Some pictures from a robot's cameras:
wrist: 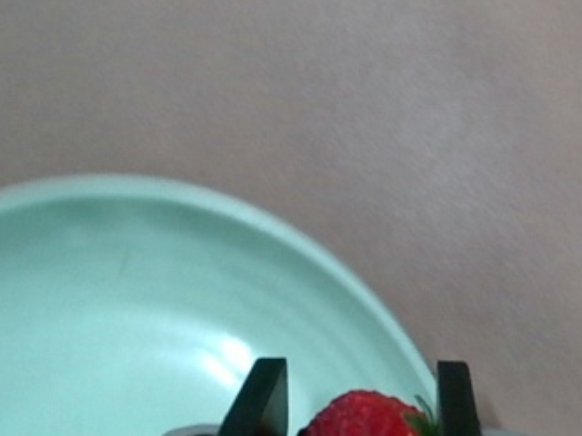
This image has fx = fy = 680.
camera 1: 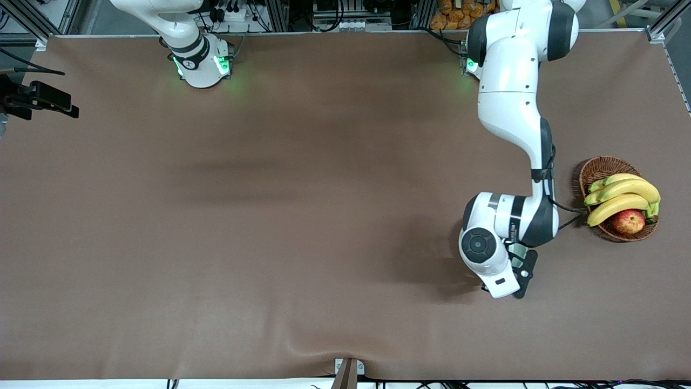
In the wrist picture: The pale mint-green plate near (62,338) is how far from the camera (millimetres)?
The camera is 214 mm from the pale mint-green plate near (62,338).
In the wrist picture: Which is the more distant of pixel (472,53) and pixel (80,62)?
Pixel (80,62), I'd say.
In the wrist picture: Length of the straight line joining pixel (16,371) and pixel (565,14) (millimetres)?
Approximately 194 mm.
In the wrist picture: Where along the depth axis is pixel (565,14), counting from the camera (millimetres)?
Estimated at 194 mm.
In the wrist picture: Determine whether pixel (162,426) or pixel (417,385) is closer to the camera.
Pixel (417,385) is closer.
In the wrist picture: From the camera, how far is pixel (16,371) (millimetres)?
Roughly 216 mm.
